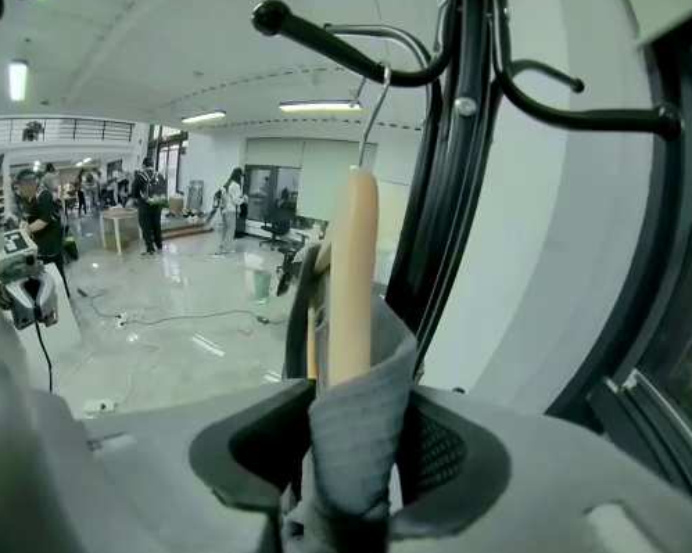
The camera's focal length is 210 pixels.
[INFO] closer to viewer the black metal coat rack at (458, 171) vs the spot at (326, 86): The black metal coat rack at (458, 171)
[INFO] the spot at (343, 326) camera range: 0.074 m
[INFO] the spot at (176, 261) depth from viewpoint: 2.936 m
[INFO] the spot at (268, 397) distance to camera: 0.071 m
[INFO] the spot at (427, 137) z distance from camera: 0.125 m
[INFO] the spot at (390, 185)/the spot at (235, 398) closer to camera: The spot at (235, 398)
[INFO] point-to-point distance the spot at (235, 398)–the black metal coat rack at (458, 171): 0.169 m
